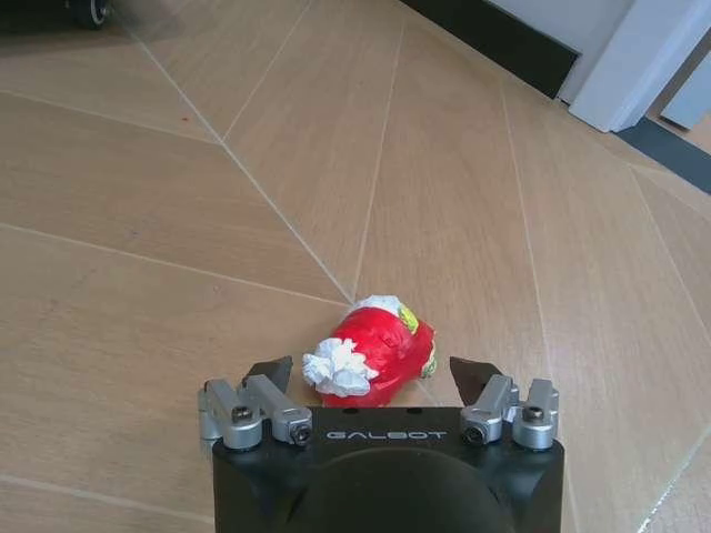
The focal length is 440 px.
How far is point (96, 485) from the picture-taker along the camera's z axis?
20.6 centimetres

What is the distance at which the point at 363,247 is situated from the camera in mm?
342

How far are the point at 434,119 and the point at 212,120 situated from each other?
24.3 centimetres

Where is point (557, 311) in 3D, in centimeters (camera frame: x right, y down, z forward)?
(16.2, 3.3, 34.0)

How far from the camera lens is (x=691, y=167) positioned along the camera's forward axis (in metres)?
0.551

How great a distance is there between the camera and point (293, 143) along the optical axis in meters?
0.410

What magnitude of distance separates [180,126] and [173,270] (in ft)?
0.556

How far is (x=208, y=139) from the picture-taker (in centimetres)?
38.9

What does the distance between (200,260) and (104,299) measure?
0.064m

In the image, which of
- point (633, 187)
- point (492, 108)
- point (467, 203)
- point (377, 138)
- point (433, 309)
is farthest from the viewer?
point (492, 108)

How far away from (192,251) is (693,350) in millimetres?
394

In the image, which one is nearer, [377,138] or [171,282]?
[171,282]

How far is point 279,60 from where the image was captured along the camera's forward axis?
0.509 meters

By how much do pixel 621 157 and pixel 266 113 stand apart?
1.404 ft

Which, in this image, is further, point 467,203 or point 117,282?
point 467,203

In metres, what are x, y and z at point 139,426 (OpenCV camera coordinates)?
(-0.111, 0.083, 0.227)

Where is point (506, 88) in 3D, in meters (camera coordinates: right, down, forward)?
(0.210, -0.247, 0.585)

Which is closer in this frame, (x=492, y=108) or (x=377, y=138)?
(x=377, y=138)

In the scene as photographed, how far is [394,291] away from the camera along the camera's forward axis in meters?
0.320

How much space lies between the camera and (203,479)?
21.7 cm

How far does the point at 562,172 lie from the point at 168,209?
405 mm

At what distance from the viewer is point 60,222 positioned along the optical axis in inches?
11.94

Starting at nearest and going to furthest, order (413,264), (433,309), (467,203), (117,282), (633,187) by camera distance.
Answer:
(117,282) < (433,309) < (413,264) < (467,203) < (633,187)
